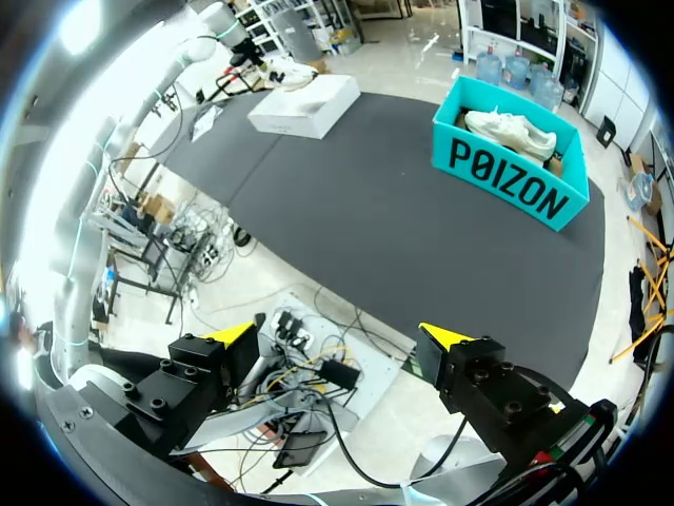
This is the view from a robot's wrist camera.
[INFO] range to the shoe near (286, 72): 0.589 metres.
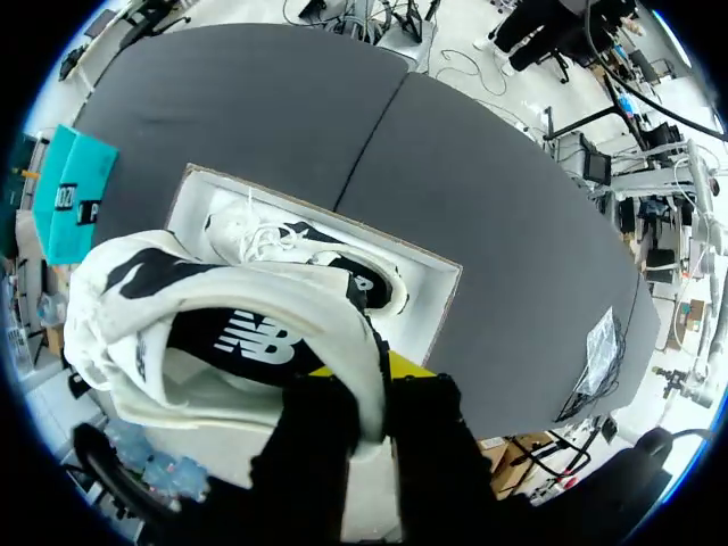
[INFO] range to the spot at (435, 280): 0.322 metres.
